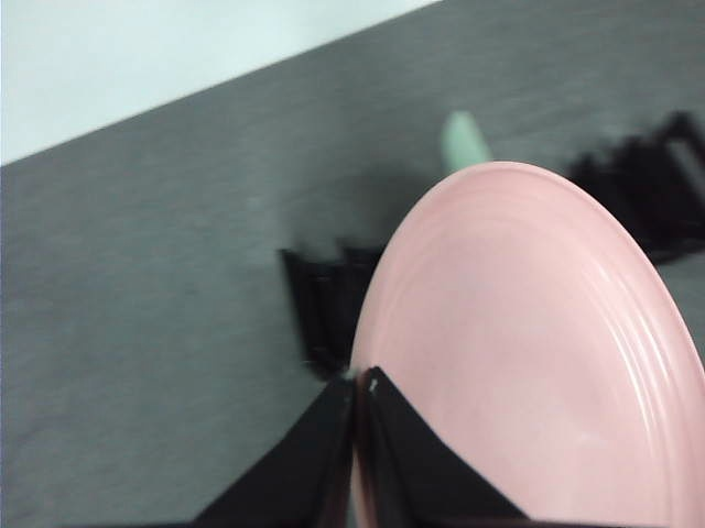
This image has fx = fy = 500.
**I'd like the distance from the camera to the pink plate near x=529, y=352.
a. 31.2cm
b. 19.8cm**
b. 19.8cm

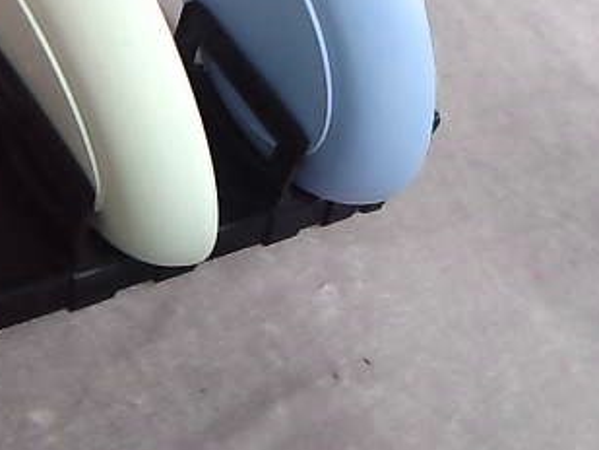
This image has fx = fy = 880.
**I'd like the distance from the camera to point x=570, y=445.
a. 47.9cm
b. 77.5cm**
a. 47.9cm

